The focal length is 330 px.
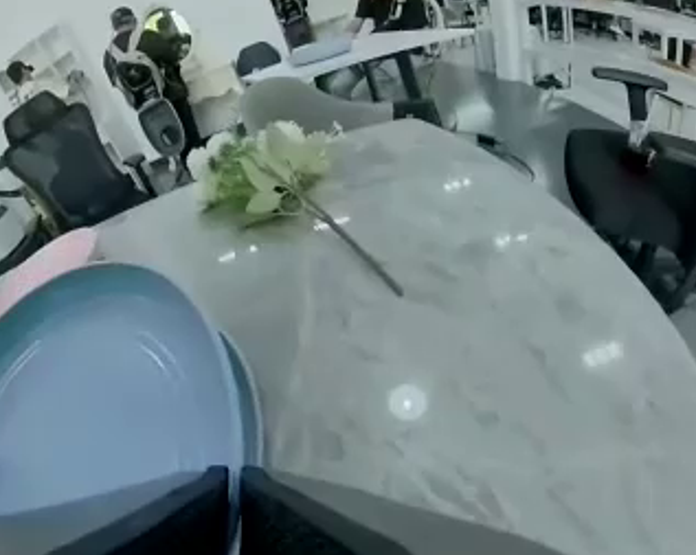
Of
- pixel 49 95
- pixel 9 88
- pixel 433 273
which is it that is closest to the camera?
pixel 433 273

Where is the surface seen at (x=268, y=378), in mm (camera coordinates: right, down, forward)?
(-49, 66, 205)

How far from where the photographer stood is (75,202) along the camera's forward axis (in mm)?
1314

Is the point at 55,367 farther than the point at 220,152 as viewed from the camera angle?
No

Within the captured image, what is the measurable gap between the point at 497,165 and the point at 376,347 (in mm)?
249

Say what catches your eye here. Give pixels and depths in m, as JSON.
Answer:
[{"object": "held plate", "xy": [77, 389], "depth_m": 0.126}]

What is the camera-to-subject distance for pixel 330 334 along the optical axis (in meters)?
0.23

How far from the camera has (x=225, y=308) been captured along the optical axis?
26.1cm

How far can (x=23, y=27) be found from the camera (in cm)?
177.9

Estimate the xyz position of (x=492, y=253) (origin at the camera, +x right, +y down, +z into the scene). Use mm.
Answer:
(108, -19, 256)

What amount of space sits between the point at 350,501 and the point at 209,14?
379.4 cm

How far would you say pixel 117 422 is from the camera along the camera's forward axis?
0.390ft

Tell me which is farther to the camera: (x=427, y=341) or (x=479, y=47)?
(x=479, y=47)

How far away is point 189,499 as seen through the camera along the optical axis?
72mm

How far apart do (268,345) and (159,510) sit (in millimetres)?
162

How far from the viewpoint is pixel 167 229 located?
0.39 metres

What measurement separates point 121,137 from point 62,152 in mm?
1984

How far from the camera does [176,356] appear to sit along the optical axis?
0.13 meters
